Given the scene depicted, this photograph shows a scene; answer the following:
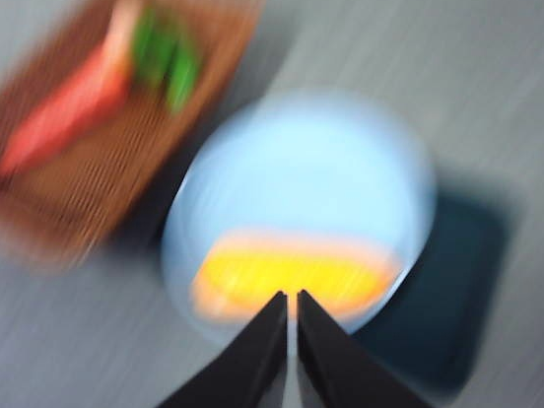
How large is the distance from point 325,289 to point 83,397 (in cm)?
19.4

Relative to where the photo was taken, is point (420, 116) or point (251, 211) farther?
point (420, 116)

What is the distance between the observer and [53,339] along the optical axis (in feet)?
1.177

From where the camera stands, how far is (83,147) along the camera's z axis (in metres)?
0.430

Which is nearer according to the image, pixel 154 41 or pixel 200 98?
pixel 200 98

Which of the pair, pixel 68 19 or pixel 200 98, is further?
pixel 68 19

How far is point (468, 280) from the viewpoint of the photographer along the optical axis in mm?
332

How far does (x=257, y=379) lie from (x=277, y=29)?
1.648 feet

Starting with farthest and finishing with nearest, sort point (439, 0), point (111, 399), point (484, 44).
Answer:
point (439, 0) → point (484, 44) → point (111, 399)

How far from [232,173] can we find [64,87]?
0.664 feet

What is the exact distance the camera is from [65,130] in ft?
1.380

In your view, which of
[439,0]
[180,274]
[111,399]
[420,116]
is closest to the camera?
[111,399]

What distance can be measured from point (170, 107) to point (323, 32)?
20.3cm

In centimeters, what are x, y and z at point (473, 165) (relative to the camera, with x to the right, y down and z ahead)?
(17.8, -3.4, 38.6)

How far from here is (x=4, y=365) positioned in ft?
1.161

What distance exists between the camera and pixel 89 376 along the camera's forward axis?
33.9cm

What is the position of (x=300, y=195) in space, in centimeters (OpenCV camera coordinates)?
(2.5, -0.7, 38.8)

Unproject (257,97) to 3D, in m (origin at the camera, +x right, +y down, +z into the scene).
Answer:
(-0.015, -0.113, 0.468)

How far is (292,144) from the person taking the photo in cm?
41.4

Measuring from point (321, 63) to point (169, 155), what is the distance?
20.1 cm

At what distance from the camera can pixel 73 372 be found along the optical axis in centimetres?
34.3

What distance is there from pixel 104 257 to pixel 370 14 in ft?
1.281

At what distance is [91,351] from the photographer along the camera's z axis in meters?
0.349
